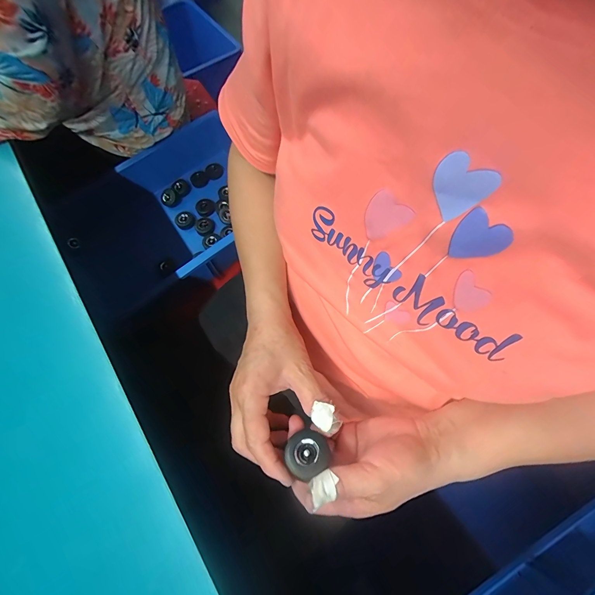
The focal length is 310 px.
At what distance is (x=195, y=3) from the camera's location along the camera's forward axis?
6.784 feet

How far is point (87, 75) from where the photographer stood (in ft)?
1.674

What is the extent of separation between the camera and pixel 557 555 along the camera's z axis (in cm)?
40.0

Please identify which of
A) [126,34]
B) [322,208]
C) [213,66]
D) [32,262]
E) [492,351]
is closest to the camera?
[492,351]

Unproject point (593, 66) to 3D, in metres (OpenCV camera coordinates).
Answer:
(0.109, -0.085, 0.114)

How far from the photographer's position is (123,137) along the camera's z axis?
0.658 meters

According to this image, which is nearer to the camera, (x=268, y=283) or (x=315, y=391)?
(x=315, y=391)

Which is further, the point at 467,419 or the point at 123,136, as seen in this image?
the point at 123,136

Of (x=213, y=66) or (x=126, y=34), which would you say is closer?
(x=126, y=34)

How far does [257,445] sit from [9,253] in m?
0.399

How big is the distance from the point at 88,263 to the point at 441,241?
0.807 meters

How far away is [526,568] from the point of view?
0.401 metres

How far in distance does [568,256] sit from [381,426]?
201mm

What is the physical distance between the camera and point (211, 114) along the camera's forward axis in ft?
2.334

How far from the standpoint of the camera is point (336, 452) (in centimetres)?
28.0

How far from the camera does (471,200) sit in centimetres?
15.5

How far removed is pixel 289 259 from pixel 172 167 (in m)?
0.612

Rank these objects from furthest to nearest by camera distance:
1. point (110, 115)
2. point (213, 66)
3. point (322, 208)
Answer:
point (213, 66)
point (110, 115)
point (322, 208)

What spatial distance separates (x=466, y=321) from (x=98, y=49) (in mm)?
698

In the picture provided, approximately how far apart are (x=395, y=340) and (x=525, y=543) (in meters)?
0.454

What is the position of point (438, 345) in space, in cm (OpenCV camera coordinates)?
(9.3, 3.2, 20.3)

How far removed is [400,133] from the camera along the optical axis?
161 mm

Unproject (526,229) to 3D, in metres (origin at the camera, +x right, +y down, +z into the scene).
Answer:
(0.108, -0.032, 0.145)
